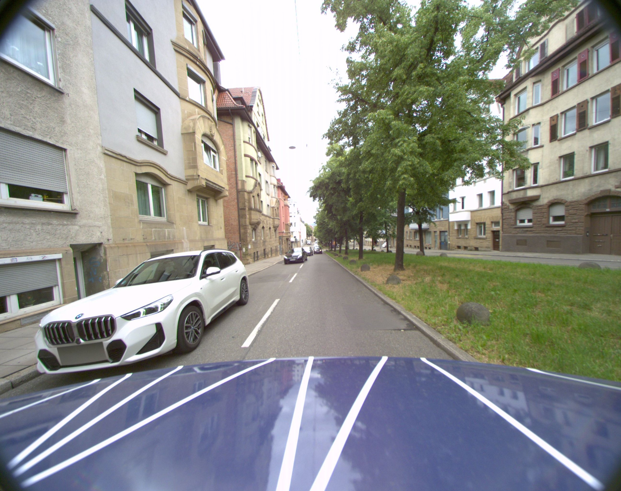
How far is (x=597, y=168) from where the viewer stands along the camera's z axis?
1453cm

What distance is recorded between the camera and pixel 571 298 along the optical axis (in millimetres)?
4424

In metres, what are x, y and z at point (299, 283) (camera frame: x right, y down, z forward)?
(-0.54, 1.57, 9.75)

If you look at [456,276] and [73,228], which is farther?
[456,276]

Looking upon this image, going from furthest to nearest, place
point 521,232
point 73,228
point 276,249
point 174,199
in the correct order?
1. point 276,249
2. point 521,232
3. point 174,199
4. point 73,228

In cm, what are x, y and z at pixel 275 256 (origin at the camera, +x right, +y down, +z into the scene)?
(-560, 130, 3396)

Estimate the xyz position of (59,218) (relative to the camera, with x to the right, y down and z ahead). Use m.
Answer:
(-6.53, -0.77, 5.63)

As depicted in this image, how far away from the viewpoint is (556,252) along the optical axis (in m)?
16.7

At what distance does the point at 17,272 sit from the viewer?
15.7ft

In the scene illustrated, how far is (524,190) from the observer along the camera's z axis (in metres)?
18.6

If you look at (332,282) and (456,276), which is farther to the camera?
(332,282)

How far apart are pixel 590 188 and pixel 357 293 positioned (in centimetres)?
1917

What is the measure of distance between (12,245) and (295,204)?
68.7 metres

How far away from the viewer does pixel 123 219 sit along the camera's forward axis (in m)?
7.55

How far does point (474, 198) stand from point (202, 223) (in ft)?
93.1

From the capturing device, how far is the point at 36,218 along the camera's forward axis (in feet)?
17.0

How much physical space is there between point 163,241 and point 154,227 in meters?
0.78

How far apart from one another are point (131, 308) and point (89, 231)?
5324 mm

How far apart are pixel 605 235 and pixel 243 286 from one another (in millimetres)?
22563

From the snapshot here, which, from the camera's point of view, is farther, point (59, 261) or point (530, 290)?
point (59, 261)

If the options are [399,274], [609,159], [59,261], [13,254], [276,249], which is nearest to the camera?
[13,254]

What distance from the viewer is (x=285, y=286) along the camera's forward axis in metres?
9.13

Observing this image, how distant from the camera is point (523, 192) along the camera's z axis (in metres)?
18.6
